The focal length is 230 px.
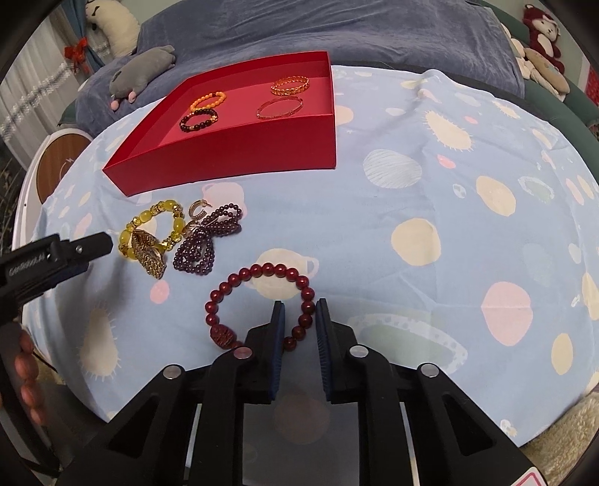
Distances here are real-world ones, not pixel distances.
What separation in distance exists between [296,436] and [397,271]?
10.9cm

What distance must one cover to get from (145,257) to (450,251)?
0.218 m

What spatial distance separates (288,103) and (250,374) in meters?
0.288

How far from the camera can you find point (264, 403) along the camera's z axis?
0.065 m

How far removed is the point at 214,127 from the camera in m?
0.247

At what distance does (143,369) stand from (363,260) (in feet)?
0.541

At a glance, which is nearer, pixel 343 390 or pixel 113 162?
pixel 343 390

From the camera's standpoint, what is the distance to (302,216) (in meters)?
0.157

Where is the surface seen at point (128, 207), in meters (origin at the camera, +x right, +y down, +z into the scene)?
(-0.188, -0.049, 0.200)

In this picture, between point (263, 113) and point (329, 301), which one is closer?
point (329, 301)

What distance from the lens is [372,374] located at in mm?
65

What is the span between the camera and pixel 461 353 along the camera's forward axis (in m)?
0.098

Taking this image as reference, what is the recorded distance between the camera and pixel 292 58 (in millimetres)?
258

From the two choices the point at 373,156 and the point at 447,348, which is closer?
the point at 447,348

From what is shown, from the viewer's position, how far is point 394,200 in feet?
0.499

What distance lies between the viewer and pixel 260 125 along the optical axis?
14.1cm

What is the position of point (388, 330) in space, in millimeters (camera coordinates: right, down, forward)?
(47, 42, 114)

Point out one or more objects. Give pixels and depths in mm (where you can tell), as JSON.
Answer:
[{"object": "yellow bead bracelet", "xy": [152, 230]}, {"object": "purple bead string", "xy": [208, 239]}, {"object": "small gold hoop", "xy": [197, 212]}, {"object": "dark red bead bracelet", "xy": [259, 306]}, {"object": "red box", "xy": [239, 142], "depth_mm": 155}]
